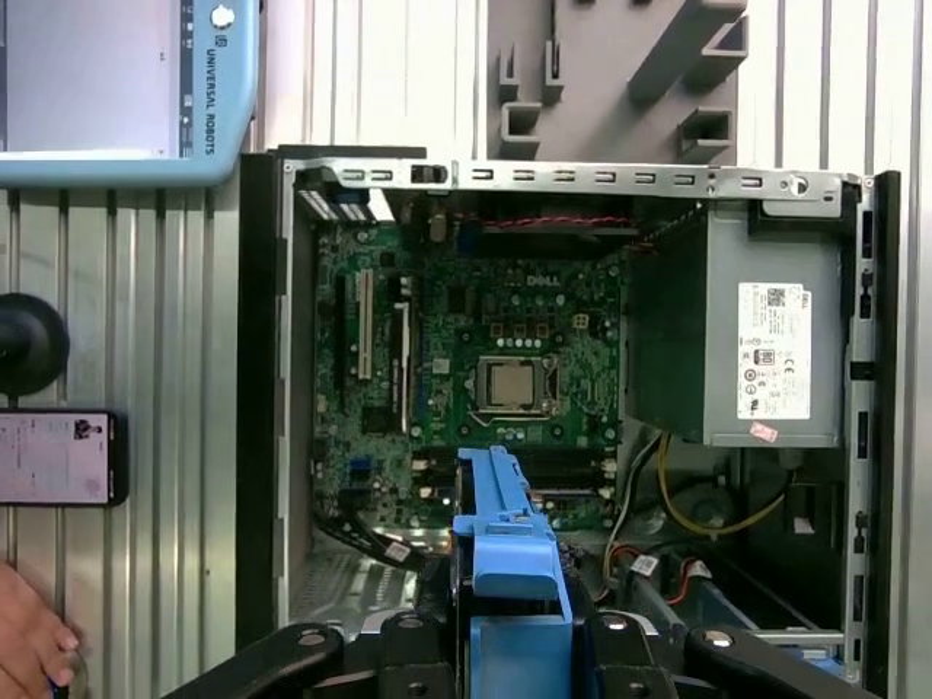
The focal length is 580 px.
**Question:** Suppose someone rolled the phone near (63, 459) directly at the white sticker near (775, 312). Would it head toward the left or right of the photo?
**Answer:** right

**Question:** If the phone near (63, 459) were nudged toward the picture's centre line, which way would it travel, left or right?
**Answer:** right

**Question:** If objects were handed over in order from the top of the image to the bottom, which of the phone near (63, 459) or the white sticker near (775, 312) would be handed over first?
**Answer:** the white sticker

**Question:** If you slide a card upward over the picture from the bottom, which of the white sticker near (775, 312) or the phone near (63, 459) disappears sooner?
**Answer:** the phone

